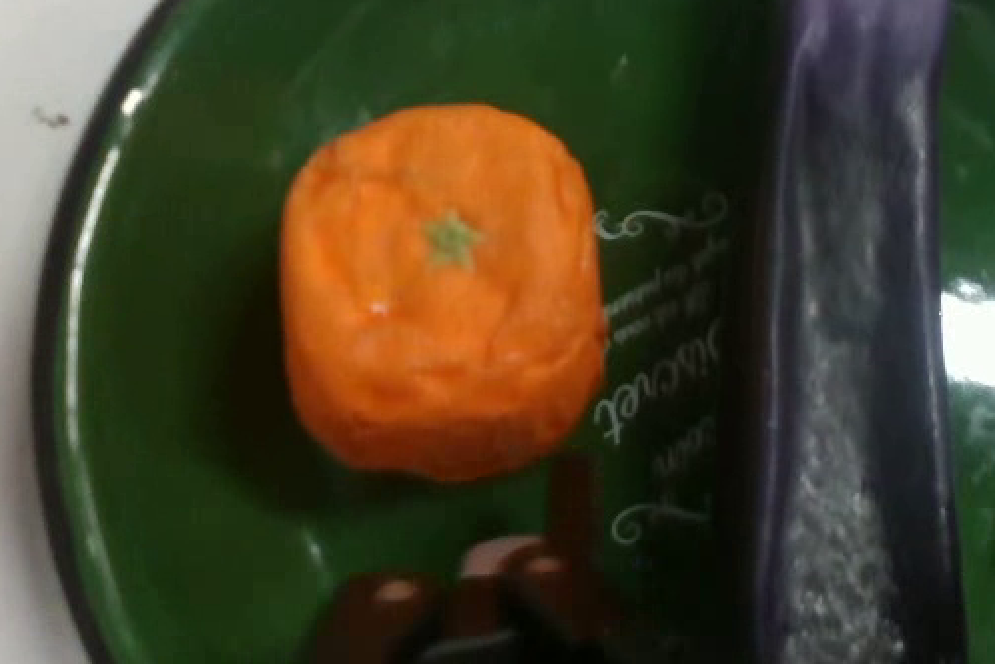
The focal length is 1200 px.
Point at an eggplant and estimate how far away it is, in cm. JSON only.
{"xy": [866, 308], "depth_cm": 20.2}
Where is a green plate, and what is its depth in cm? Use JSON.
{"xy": [204, 603], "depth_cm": 20.1}
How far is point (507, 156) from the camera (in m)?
0.190
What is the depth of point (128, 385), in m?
0.199
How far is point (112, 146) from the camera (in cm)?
19.6
